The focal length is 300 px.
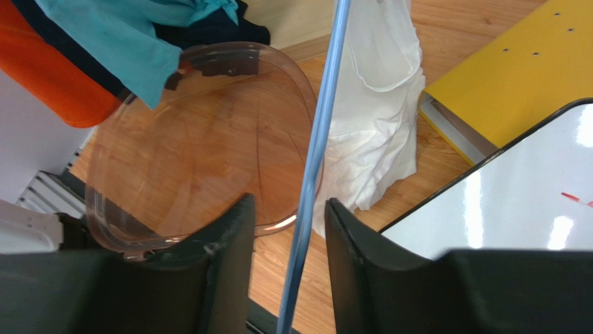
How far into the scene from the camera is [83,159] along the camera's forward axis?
0.710 metres

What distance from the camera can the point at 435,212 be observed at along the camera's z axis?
1.229 ft

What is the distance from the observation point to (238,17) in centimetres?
66.5

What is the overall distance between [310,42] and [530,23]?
0.343m

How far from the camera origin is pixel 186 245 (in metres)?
0.083

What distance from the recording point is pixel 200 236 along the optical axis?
0.090m

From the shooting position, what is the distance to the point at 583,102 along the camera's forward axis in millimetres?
271

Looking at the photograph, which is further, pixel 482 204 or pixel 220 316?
pixel 482 204

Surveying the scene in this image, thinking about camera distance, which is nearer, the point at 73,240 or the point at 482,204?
the point at 482,204

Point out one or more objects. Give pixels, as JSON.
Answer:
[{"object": "hanger", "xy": [317, 132]}, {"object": "t-shirt", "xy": [379, 104]}]

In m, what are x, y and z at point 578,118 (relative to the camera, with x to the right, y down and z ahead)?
(0.265, -0.044, 0.274)

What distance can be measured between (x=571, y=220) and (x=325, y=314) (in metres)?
0.328

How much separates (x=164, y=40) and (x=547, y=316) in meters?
0.666

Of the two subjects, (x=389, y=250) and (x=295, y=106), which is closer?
(x=389, y=250)

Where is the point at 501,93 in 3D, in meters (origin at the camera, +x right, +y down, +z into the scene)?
(0.277, -0.097, 0.393)

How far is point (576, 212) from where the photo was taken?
0.279 meters

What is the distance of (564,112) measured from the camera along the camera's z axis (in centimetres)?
28.0

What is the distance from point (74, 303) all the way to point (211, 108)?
2.116 ft
